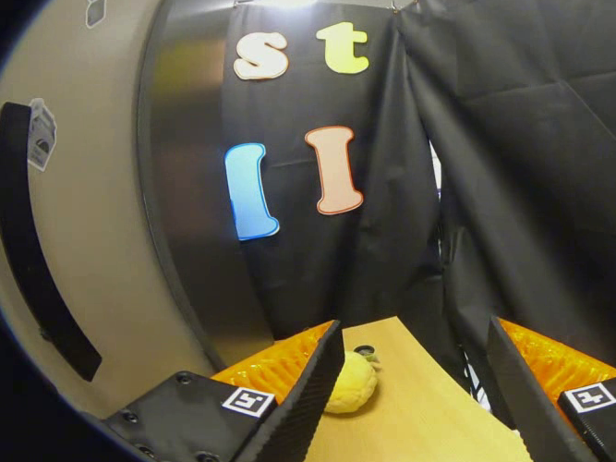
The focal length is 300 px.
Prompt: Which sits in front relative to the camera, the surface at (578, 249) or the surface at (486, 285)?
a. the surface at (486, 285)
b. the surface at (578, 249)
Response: b.

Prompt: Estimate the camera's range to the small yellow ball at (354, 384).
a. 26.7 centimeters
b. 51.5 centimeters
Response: b.

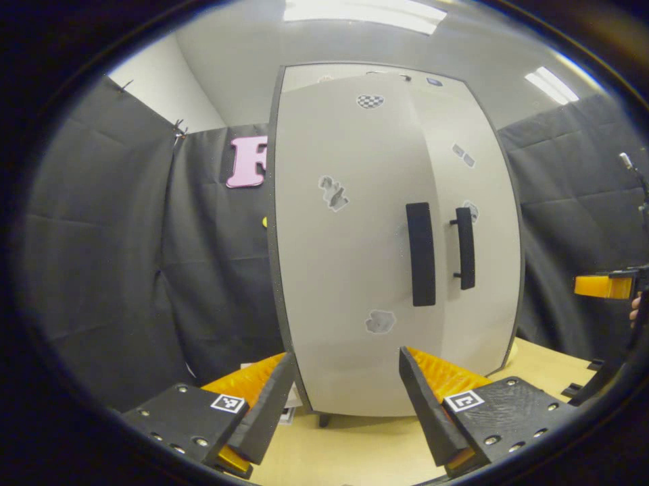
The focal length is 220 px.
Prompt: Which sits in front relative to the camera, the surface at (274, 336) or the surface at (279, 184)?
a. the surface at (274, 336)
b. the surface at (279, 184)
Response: b.

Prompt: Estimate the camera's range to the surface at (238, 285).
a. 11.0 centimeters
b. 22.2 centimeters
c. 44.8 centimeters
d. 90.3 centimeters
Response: d.

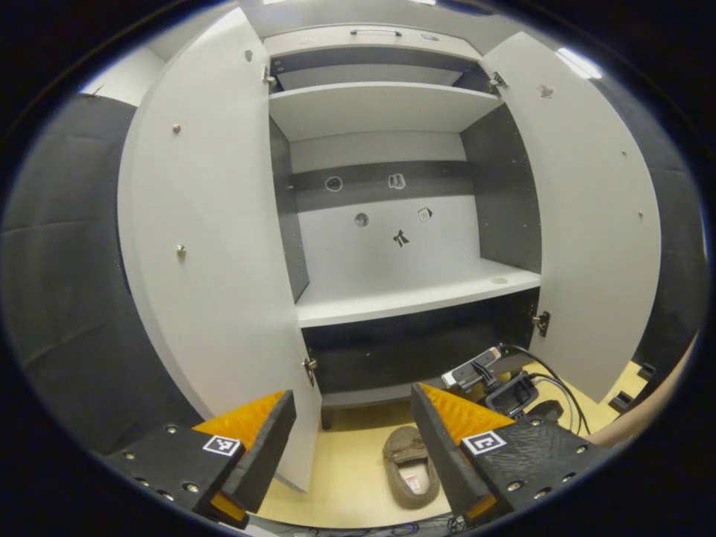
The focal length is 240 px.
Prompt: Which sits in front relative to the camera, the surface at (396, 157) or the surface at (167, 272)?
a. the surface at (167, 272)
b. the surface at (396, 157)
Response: a.

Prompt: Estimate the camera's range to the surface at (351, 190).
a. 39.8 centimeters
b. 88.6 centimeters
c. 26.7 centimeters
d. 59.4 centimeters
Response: d.

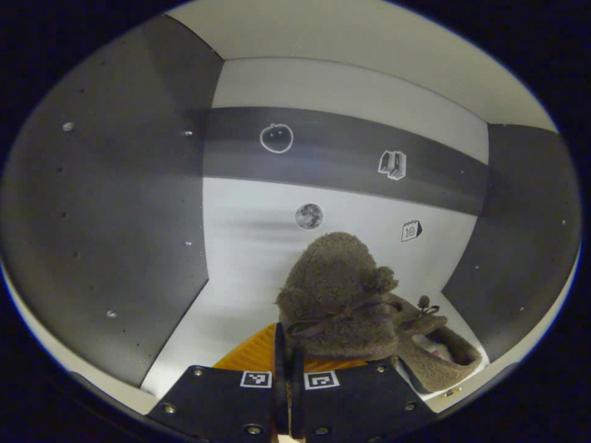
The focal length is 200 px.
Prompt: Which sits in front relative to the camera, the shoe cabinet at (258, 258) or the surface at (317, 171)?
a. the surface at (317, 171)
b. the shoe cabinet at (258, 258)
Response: a.

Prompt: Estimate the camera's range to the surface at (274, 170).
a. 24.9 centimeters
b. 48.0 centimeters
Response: a.

